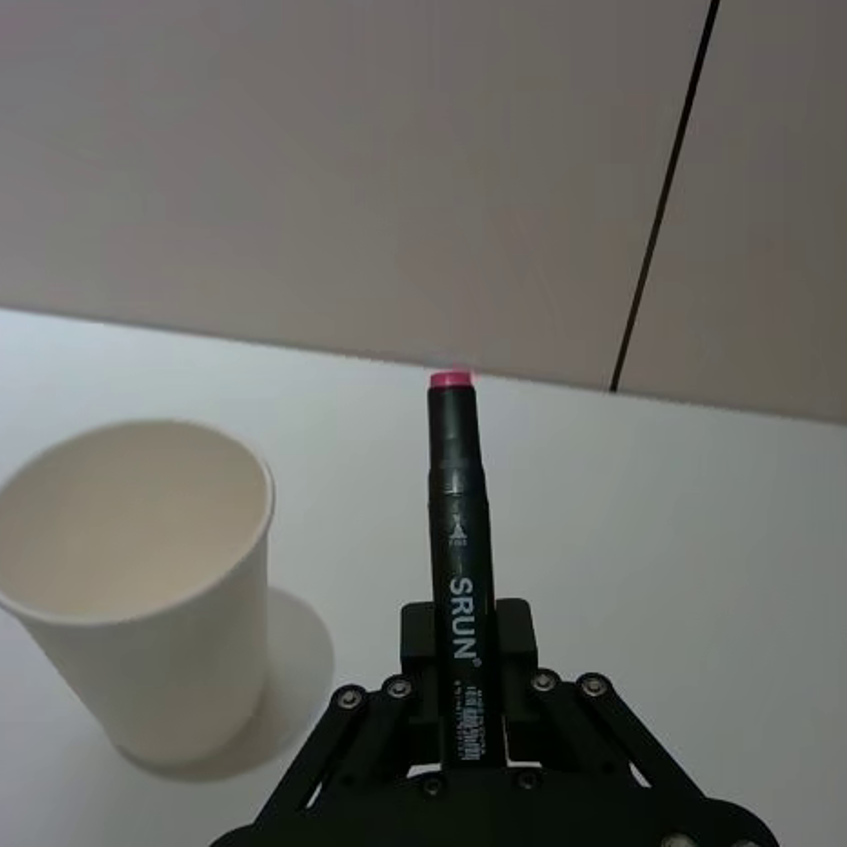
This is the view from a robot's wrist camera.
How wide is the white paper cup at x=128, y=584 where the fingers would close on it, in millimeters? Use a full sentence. The width of the white paper cup at x=128, y=584 is 88 mm.
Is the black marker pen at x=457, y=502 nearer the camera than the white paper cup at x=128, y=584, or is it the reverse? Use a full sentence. Looking at the black marker pen at x=457, y=502 and the white paper cup at x=128, y=584, what sits nearer the lens is the black marker pen.
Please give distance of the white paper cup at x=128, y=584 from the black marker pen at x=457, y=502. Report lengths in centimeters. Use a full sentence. The distance of the white paper cup at x=128, y=584 from the black marker pen at x=457, y=502 is about 17.6 cm.
